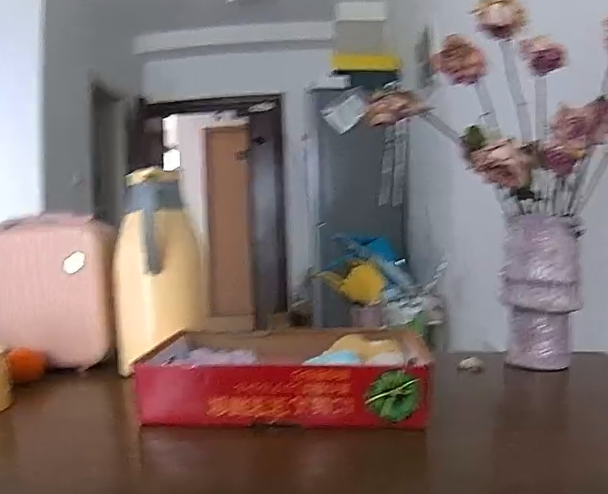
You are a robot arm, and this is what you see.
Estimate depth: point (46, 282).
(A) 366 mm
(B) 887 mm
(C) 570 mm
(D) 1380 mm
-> B
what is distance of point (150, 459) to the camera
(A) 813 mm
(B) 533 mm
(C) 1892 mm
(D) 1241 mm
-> B
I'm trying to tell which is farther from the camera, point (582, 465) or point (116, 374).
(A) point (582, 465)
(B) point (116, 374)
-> B
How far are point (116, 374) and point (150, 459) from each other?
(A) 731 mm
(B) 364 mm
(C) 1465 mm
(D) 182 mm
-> B
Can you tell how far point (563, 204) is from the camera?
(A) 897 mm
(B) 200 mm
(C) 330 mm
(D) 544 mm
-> A
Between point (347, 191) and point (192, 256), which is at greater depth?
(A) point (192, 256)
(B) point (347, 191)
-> B
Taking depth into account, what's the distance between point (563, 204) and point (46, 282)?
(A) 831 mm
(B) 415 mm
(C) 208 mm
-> A
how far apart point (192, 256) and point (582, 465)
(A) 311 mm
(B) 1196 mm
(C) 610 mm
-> C
